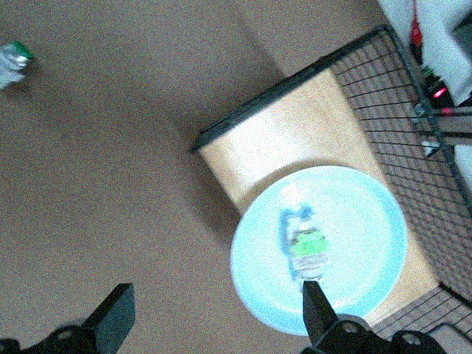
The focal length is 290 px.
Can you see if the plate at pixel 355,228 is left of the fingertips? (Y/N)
N
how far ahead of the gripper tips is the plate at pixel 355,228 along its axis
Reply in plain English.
144 mm.
